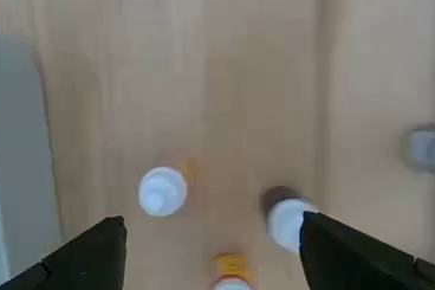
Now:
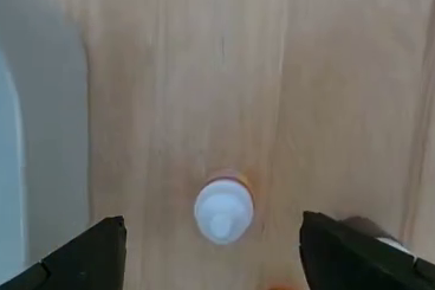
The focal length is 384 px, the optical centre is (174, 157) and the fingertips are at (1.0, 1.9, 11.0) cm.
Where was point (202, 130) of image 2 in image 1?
[145, 128]
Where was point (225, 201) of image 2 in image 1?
[164, 183]
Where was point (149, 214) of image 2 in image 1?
[111, 203]
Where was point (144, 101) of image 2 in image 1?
[94, 109]
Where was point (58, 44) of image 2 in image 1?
[13, 67]
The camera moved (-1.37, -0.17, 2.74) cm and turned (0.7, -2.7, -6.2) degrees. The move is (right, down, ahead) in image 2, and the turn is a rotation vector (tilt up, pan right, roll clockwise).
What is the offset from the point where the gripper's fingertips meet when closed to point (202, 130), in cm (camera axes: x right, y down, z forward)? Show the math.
In image 1: (145, 128)
Lens distortion: small
Without the rotation = (145, 128) rotated by (-0.7, 2.7, 6.2) degrees = (166, 131)
Parallax in x = 166 - 202 = -36 px
Pixels from centre = 166 - 174 = -8 px
Depth = (focal length * move right - pixels from centre * move ahead) / parallax = (384 * (-1.37) - (-8) * 2.74) / (-36) = (-526.08 - (-21.92)) / (-36) = -504.16 / (-36) = 14.0 cm
Right of the camera = (x - centre x) * depth / focal length = (202 - 174) * 14.0 / 384 = 1.0 cm
Down from the camera = (y - centre y) * depth / focal length = (130 - 157) * 14.0 / 384 = -1.0 cm
From the fingertips = (right, down, depth) - fingertips = (1.0, -1.0, 14.0) - (1.0, 1.9, 11.0) = (0.0, -2.9, 3.0) cm
Is that point where the fingertips would close? no
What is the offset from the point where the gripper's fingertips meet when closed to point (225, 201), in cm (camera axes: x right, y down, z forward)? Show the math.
In image 1: (164, 183)
Lens distortion: small
Without the rotation = (164, 183) rotated by (-0.7, 2.7, 6.2) degrees = (179, 187)
Parallax in x = 179 - 225 = -46 px
Pixels from centre = 179 - 174 = 5 px
Depth = (focal length * move right - pixels from centre * move ahead) / parallax = (384 * (-1.37) - 5 * 2.74) / (-46) = (-526.08 - 13.7) / (-46) = -539.78 / (-46) = 11.7 cm
Right of the camera = (x - centre x) * depth / focal length = (225 - 174) * 11.7 / 384 = 1.6 cm
Down from the camera = (y - centre y) * depth / focal length = (201 - 157) * 11.7 / 384 = 1.3 cm
From the fingertips = (right, down, depth) - fingertips = (1.6, 1.3, 11.7) - (1.0, 1.9, 11.0) = (0.6, -0.6, 0.7) cm
Is that point where the fingertips would close? maybe
